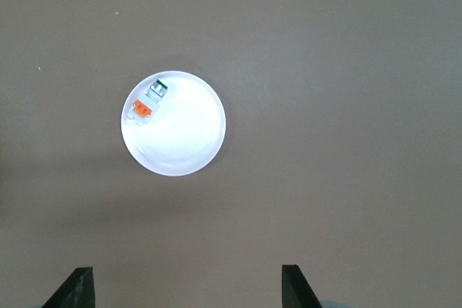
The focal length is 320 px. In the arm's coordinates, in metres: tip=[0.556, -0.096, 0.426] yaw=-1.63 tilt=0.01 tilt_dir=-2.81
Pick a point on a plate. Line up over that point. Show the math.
Plate: at (188, 142)
Going straight down, the gripper lands at: (199, 159)
Offset right in the image ~ -0.021 m
Offset up in the image ~ 0.031 m
Image right, in the arm's axes = (cos(yaw), sin(yaw)) = (cos(-1.63), sin(-1.63)) = (-0.059, -0.998)
Image up, in the arm's axes = (-sin(yaw), cos(yaw)) = (0.998, -0.059)
Move = offset right * image right + offset up * image up = -0.021 * (-0.059, -0.998) + 0.031 * (0.998, -0.059) = (0.032, 0.019) m
Target = tip + move = (0.556, -0.096) + (0.032, 0.019) = (0.588, -0.077) m
Length of the move = sqrt(0.032**2 + 0.019**2) = 0.037 m
Lined up before the move (within 0.02 m)? 0.037 >= 0.02, so no
